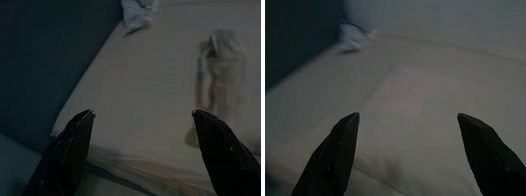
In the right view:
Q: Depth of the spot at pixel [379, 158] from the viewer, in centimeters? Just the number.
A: 32.9
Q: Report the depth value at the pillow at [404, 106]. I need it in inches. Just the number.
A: 16.0
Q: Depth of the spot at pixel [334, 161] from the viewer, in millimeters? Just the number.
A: 69
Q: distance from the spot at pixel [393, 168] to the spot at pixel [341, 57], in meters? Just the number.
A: 0.693
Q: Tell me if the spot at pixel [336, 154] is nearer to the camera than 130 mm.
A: yep
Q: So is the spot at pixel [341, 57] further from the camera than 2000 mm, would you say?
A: nope
